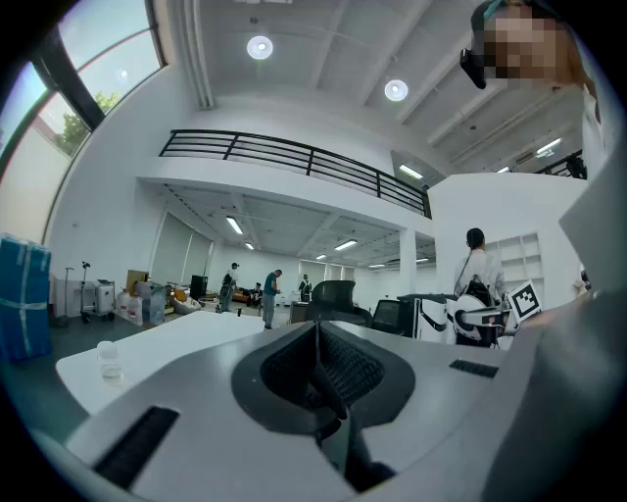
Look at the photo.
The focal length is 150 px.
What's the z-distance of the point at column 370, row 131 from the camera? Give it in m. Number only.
2.98

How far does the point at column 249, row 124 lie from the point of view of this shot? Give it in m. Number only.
2.41

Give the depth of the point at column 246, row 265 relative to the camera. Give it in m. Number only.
5.91

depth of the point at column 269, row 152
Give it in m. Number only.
2.34

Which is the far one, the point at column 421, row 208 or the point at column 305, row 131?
point at column 421, row 208

